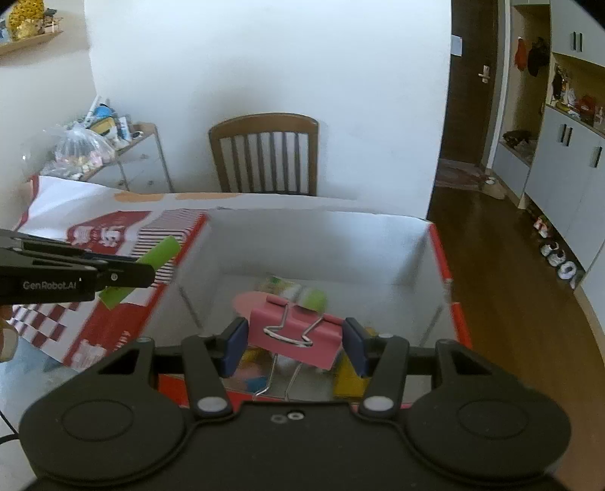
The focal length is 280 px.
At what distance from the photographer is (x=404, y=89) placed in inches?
35.61

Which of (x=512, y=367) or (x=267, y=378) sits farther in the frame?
(x=512, y=367)

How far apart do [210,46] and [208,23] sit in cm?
10.8

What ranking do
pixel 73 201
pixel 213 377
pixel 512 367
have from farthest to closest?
pixel 512 367
pixel 73 201
pixel 213 377

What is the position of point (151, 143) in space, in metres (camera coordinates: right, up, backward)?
(-0.683, 0.537, -1.111)

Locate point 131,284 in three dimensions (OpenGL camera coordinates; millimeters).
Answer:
(-116, -18, -172)

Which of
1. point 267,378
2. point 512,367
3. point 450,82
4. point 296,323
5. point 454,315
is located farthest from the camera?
point 450,82

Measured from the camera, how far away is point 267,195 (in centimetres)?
57.4

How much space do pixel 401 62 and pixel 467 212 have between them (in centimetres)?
143.5

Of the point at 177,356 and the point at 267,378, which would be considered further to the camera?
the point at 267,378

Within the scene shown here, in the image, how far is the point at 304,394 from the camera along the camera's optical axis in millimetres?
265

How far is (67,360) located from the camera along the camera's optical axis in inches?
11.26

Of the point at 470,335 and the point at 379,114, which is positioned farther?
the point at 470,335

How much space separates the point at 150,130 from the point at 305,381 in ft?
4.263

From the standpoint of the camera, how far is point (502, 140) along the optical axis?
6.739 feet

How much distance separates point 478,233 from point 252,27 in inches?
72.22

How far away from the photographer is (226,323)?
0.340 m

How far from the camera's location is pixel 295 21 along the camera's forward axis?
778 millimetres

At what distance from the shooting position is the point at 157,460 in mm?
36

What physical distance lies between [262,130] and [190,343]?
113.1cm

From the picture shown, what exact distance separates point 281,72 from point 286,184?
19.91 inches

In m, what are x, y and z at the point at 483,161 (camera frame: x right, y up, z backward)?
(1.947, 1.011, -2.347)

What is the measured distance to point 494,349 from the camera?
1.037m
